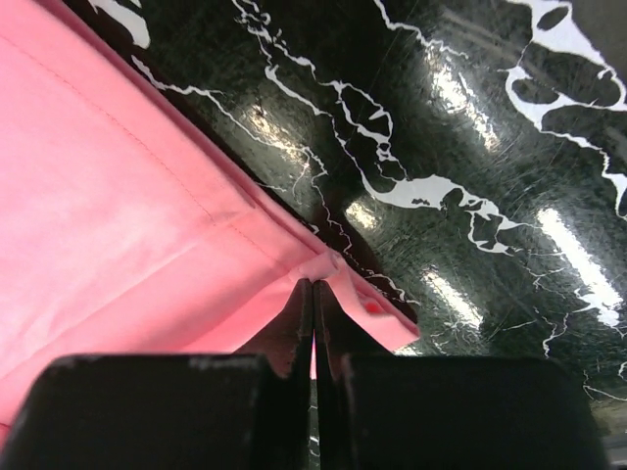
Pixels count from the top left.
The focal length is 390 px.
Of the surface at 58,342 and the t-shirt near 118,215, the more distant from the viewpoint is the surface at 58,342.
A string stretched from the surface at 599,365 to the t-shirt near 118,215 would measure 9.8 inches.
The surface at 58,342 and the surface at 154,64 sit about 7.8 inches from each other.
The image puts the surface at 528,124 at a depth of 4.8 inches.
